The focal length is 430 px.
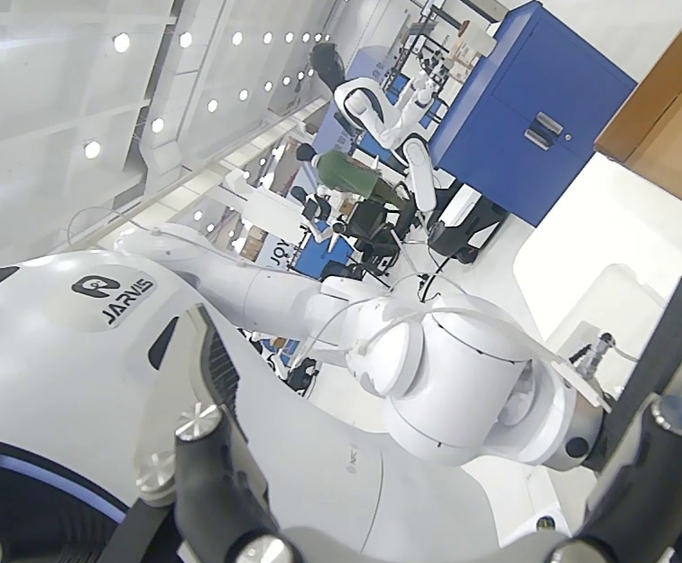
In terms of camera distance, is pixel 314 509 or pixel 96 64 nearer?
pixel 314 509

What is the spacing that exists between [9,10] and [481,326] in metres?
3.920

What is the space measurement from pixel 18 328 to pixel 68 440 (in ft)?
0.320

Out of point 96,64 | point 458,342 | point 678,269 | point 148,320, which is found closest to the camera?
point 458,342

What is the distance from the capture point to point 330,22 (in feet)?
17.666

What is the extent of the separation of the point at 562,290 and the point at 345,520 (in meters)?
0.466

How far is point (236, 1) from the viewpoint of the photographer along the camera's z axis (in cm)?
480.7

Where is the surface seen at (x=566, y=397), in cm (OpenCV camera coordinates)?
(14.8, 7.4, 25.8)

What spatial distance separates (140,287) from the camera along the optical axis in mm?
420

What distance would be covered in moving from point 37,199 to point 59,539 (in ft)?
14.763

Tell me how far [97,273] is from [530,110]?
1309 millimetres

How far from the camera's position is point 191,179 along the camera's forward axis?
5276 millimetres

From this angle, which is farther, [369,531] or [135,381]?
[369,531]

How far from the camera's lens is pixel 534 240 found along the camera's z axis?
784 millimetres

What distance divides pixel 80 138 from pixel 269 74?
2.421 meters

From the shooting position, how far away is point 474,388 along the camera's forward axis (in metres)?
0.269

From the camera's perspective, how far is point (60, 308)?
379mm

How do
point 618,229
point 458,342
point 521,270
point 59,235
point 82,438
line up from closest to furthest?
point 458,342
point 82,438
point 618,229
point 521,270
point 59,235

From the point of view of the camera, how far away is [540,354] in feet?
0.886

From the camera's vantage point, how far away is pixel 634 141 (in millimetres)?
617

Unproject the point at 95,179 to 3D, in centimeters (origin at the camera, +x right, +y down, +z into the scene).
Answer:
(-236.5, -102.4, 458.4)

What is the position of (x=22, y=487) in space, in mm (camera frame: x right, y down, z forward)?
(-223, 145, 329)

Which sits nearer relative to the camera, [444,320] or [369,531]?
[444,320]
